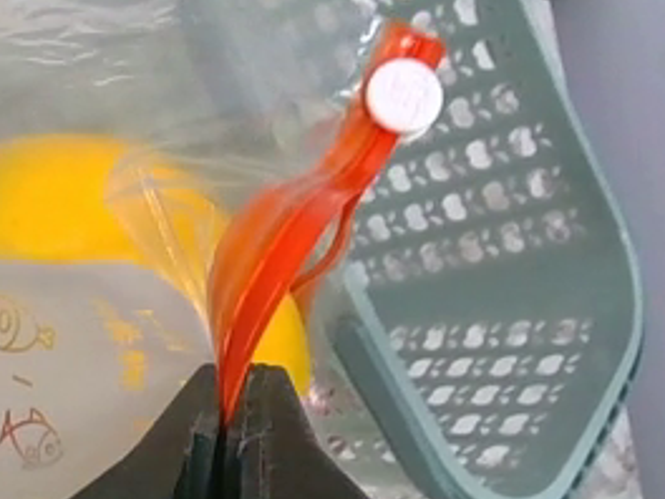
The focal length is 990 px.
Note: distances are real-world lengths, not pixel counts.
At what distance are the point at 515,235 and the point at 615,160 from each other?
420 millimetres

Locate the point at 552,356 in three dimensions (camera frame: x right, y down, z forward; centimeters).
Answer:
(9.9, 4.8, 44.9)

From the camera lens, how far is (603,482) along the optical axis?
2.541ft

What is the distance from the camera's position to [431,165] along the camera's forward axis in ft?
1.631

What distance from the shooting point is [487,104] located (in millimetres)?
471

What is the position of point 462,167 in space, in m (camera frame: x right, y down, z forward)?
(0.063, -0.040, 0.490)

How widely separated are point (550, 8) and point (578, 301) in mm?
458

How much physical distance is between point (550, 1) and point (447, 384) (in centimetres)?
55.1

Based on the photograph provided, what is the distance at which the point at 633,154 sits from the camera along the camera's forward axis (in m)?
0.859

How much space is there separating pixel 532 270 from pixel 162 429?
392 millimetres

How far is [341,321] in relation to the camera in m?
0.313

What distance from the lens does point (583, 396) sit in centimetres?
41.3

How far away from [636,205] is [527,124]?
0.431 metres

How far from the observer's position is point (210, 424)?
4.53 inches

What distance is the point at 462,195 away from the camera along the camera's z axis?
0.496 meters

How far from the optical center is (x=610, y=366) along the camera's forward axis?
1.402 feet

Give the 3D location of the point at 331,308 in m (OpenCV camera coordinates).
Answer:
(-0.001, 0.019, 0.313)

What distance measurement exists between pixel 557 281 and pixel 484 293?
4.0cm
